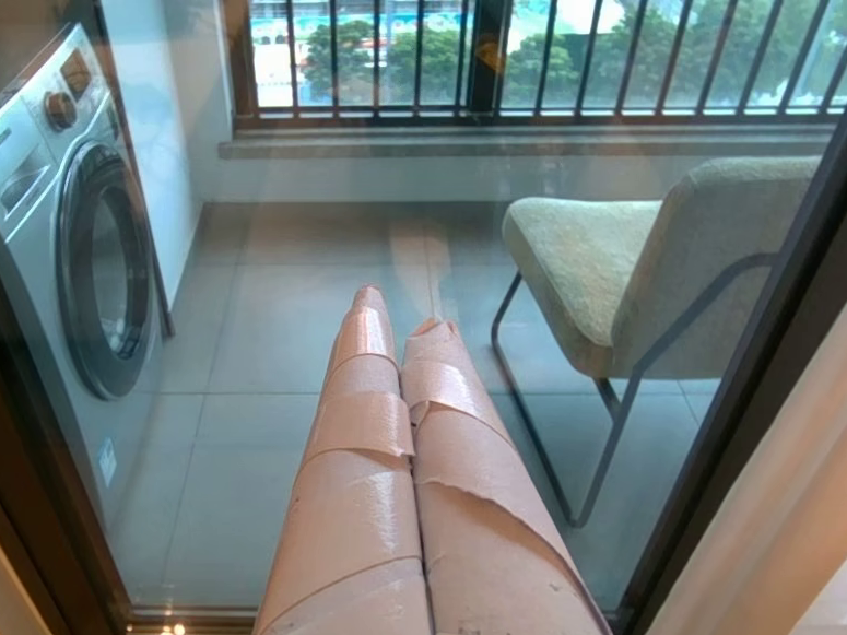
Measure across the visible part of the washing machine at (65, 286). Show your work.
Physical size ~ 17.2 cm
Opposite edges: (12, 306), (153, 255)
Size in pixels = sqrt((153 - 12)**2 + (306 - 255)**2) = 150 px
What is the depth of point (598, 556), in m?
1.152
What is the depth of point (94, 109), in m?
0.689
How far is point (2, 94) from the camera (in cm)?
67.9
